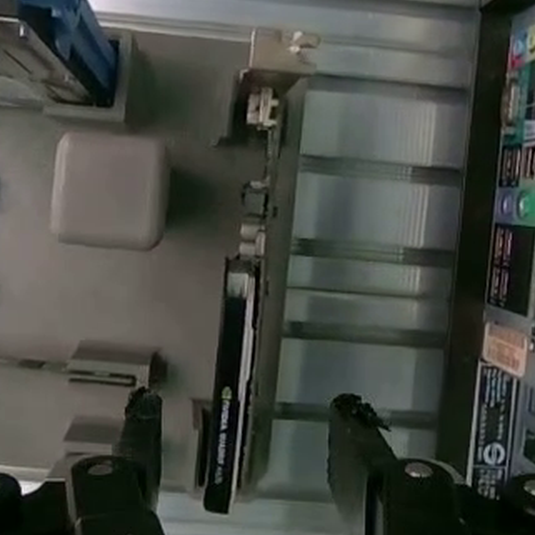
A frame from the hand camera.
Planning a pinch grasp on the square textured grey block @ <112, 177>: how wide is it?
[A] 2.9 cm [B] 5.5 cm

[A]

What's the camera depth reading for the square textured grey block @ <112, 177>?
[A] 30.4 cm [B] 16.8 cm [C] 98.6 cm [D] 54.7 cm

[B]

